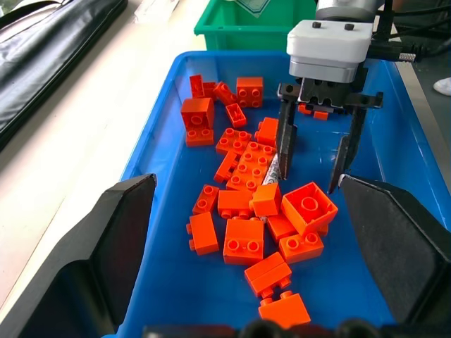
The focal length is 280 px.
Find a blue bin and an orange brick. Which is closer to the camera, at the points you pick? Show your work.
Blue bin: pixel (184, 288), depth ≈ 20.7 cm
Orange brick: pixel (207, 200), depth ≈ 24.1 cm
Depths: 20.7 < 24.1
Closer: blue bin
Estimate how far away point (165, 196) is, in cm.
25.6
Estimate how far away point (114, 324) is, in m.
0.070
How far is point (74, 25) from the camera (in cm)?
43.4
